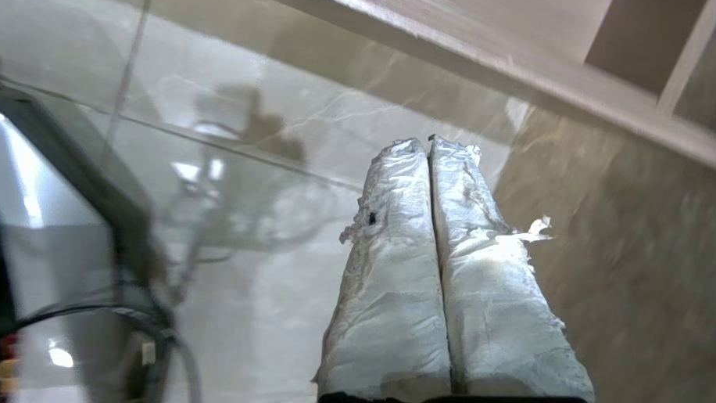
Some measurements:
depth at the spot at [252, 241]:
71.3 centimeters
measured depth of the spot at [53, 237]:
45.6 centimeters
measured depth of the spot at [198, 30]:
62.9 centimeters
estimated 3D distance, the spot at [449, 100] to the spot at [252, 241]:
34.6 centimeters
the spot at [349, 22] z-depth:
66.4 centimeters
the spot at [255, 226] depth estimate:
70.8 centimeters
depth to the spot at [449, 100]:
72.3 centimeters
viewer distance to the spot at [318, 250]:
73.7 centimeters
